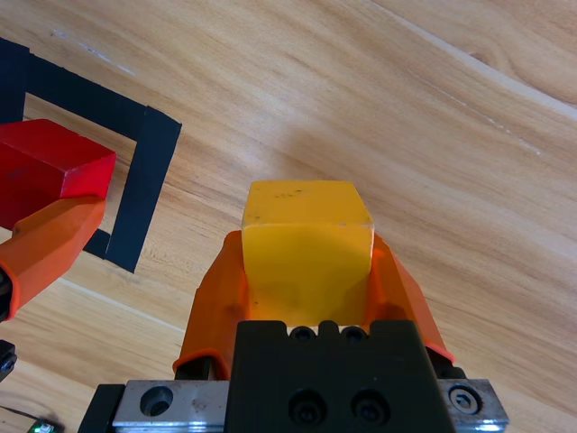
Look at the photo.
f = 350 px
Q1. What's the depth of the spot at pixel <5, 217> in this frame?
[a] 157 millimetres [b] 111 millimetres
A1. a

Q2. What's the depth of the spot at pixel <302, 78> in this frame?
[a] 98 millimetres [b] 501 millimetres [c] 291 millimetres [d] 169 millimetres
A2. d

Q3. What's the depth of the spot at pixel <524, 416> in this frame?
[a] 111 millimetres [b] 243 millimetres
A3. b

Q4. What's the depth of the spot at pixel <511, 119> in this frame?
[a] 46 millimetres [b] 167 millimetres [c] 88 millimetres
A4. b

Q5. What's the depth of the spot at pixel <27, 334> in this frame?
[a] 457 millimetres [b] 256 millimetres [c] 143 millimetres
A5. b

Q6. What's the depth of the spot at pixel <4, 287> in this frame?
[a] 219 millimetres [b] 116 millimetres [c] 62 millimetres
A6. b

Q7. Is the spot at pixel <139, 34> at less than 300 millimetres from the camera?
[a] Yes [b] No
A7. a

